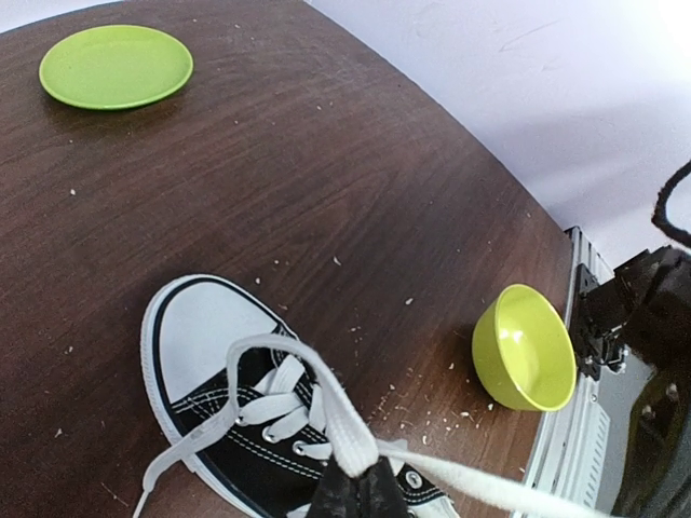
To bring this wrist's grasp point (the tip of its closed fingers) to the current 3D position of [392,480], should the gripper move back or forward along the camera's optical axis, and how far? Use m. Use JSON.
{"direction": "back", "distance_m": 0.022}

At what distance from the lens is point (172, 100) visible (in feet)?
0.920

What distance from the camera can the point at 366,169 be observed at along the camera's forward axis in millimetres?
355

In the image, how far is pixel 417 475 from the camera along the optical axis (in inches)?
6.16

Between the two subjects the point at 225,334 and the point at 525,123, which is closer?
the point at 225,334

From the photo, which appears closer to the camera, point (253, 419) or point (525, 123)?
point (253, 419)

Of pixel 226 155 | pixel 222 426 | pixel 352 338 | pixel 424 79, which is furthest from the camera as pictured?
pixel 424 79

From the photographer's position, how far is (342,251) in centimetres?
28.8

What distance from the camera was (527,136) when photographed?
543 millimetres

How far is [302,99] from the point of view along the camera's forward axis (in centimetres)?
36.7

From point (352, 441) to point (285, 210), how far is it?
22.8 centimetres

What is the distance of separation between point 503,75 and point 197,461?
25.03 inches

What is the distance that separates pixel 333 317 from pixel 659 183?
0.597 m

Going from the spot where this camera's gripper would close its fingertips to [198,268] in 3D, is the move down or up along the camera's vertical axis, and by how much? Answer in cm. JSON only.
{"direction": "up", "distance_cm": 5.4}

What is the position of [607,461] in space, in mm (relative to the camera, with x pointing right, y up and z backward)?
(299, -227, -318)

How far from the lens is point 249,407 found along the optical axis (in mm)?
157

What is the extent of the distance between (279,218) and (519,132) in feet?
1.561

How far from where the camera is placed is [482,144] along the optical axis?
53.4 cm

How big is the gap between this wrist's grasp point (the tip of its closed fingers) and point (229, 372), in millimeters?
92

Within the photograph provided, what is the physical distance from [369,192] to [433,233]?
2.97 inches

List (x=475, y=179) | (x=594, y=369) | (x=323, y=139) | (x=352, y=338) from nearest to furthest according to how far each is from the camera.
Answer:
(x=352, y=338) < (x=323, y=139) < (x=594, y=369) < (x=475, y=179)

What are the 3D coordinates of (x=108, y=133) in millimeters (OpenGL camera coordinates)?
(-198, 110, -233)

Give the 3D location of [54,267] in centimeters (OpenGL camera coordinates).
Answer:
(-18.6, 0.2, -17.3)

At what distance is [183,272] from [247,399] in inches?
4.03

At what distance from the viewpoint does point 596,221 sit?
56.0 centimetres

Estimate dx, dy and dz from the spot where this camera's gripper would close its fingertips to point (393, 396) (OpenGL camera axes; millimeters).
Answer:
(26, -37, -153)

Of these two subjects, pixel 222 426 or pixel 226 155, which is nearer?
pixel 222 426
